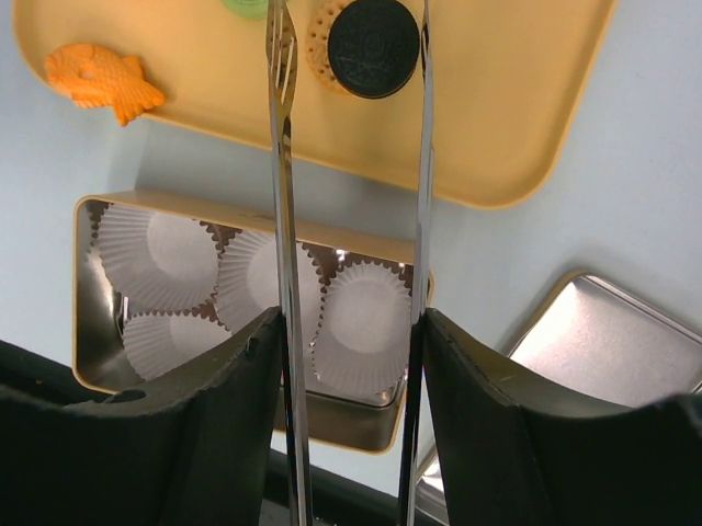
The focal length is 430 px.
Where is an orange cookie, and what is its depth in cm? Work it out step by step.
Pixel: (89, 73)
Opposite edges: (93, 107), (116, 55)
Apparent size = √((116 − 93)² + (107 − 55)²) = 57 px
Physical size ≈ 3.1 cm
Depth = focal length × physical size ÷ apparent size = 430 × 3.1 ÷ 57 = 23.4 cm
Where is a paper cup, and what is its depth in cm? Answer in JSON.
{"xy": [362, 345], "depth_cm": 25.7}
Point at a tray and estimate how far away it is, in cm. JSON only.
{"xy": [512, 60], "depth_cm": 22.4}
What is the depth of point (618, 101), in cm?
22.5
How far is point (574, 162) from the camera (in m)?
0.235
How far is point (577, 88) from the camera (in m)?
0.217
